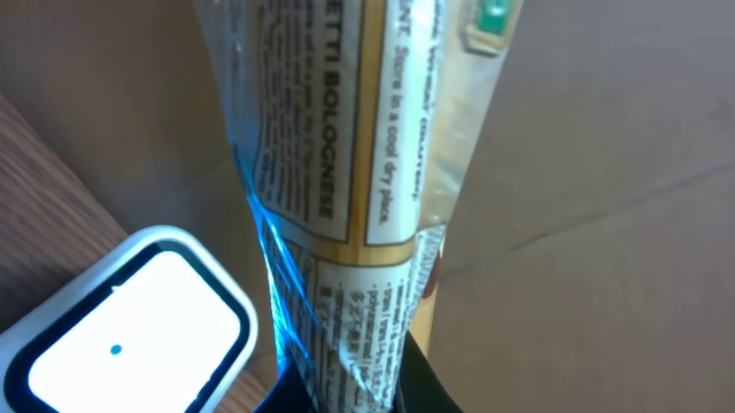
Query: Which sits further from the lens, the spaghetti packet @ 345,173 or the scanner @ 126,327?
Result: the scanner
Query: In this image, which is closer: the surface at 84,116 or the surface at 648,130?
Result: the surface at 648,130
Query: what is distance between the surface at 137,126 and the scanner @ 126,327
Answer in centimetres.
Result: about 15.7 centimeters
